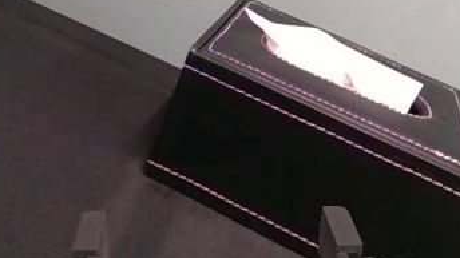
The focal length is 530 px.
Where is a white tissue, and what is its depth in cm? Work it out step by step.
Position in the image: (306, 48)
Opposite edges: (252, 22), (414, 98)
Size in pixels = sqrt((414 - 252)**2 + (98 - 22)**2) = 179 px
Actual size ~ 10.9 cm
Distance from the camera = focal length * actual size / size in pixels = 530 * 10.9 / 179 = 32.3 cm
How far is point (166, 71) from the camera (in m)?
0.462
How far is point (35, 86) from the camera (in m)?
0.382
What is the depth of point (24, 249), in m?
0.263
